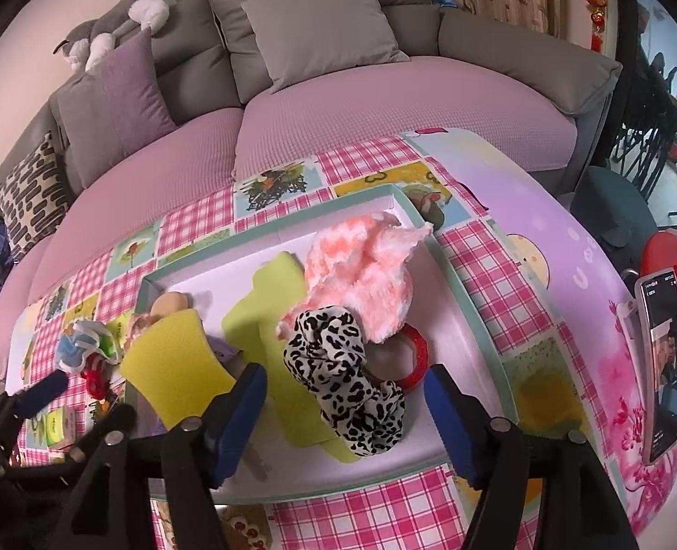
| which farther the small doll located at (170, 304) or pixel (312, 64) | Pixel (312, 64). |
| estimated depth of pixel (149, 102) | 582 millimeters. |
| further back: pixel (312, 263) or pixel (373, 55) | Pixel (373, 55). |
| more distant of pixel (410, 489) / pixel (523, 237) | Pixel (523, 237). |
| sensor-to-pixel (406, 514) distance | 132 millimeters. |
